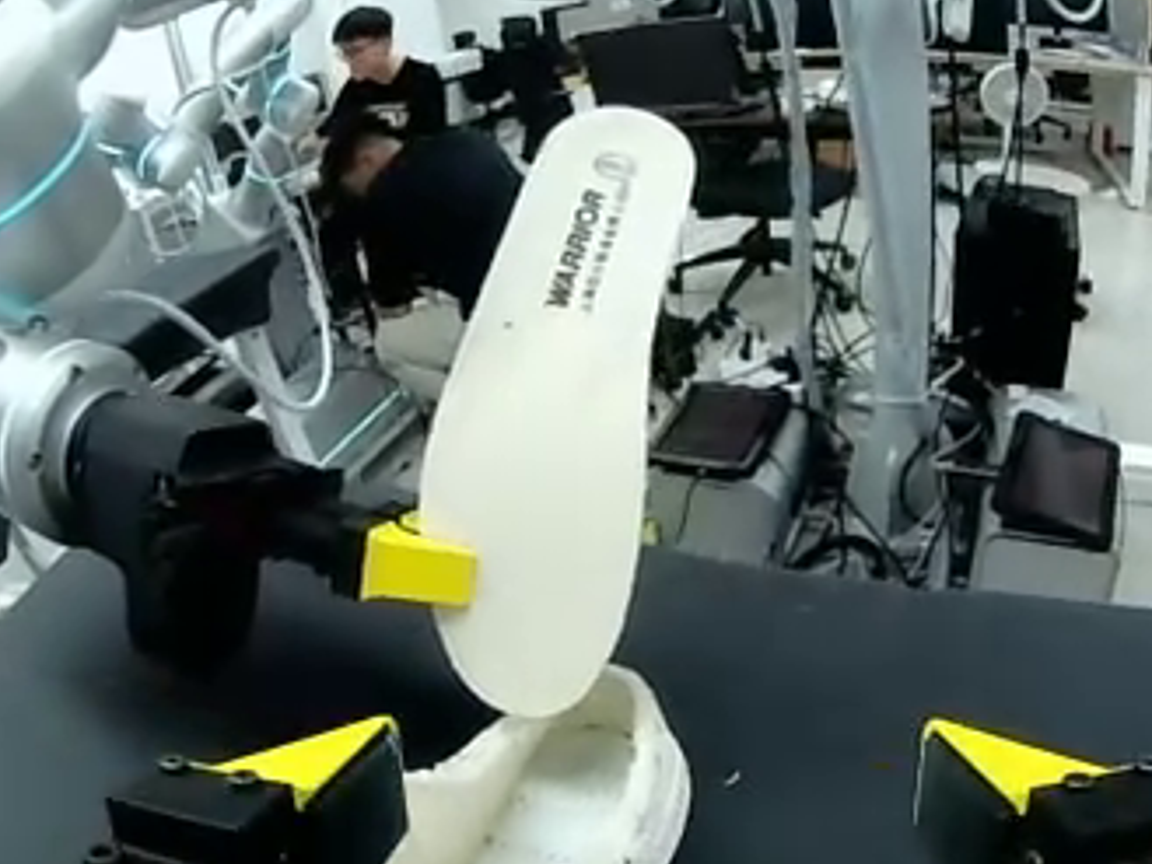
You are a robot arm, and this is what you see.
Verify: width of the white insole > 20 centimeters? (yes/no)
No
